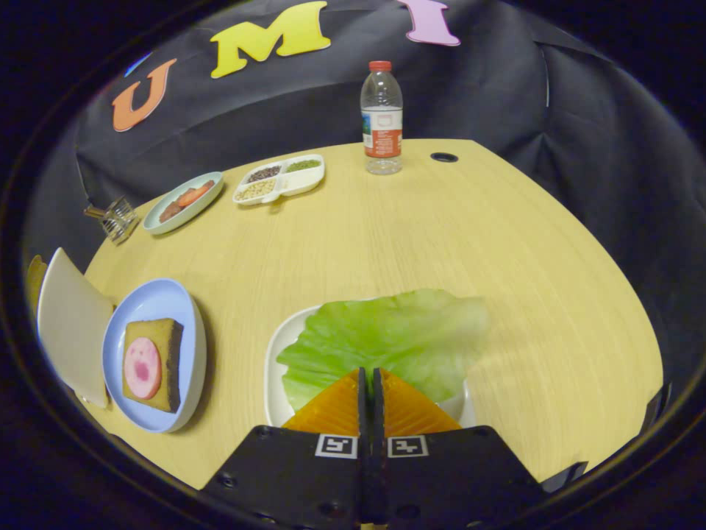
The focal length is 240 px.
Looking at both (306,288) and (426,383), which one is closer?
(426,383)

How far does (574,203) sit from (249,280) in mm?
867

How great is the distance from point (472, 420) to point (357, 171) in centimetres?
43.6

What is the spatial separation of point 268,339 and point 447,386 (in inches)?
6.01

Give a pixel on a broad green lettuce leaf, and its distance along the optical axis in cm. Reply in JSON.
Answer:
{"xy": [388, 339], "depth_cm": 16.3}

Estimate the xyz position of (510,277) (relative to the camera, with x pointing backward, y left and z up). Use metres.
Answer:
(-0.204, -0.160, -0.014)

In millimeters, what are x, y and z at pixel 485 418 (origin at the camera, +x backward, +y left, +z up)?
(-114, -90, -127)

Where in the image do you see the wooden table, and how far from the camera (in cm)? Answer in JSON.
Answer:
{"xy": [418, 235], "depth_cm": 26.7}

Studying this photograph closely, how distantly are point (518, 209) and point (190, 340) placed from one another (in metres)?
0.453

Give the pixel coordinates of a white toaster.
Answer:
(70, 324)

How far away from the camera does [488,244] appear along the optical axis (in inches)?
9.48

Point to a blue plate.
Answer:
(157, 302)

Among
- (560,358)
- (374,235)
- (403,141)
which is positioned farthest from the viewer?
(403,141)

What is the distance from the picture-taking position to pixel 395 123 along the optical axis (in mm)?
303

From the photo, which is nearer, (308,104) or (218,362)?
(218,362)

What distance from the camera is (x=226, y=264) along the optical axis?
0.895 feet

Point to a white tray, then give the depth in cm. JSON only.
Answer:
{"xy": [274, 368], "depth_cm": 16.4}

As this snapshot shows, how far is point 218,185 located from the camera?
0.405m

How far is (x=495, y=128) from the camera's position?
556 millimetres

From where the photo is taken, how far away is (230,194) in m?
0.428

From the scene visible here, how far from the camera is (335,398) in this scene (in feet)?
0.334

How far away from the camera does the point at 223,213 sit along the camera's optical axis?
0.375m

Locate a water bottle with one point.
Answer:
[382, 118]
